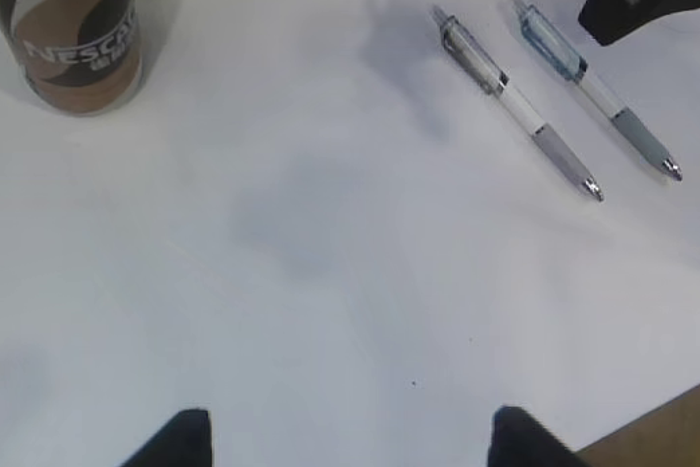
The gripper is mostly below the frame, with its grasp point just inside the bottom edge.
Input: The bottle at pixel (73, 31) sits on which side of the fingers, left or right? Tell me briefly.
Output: Left, I think.
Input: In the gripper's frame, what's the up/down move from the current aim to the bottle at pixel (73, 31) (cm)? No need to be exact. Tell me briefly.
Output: Jog 7cm up.
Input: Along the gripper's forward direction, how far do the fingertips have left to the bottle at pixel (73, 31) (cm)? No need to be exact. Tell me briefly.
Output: 18cm along the approach axis.
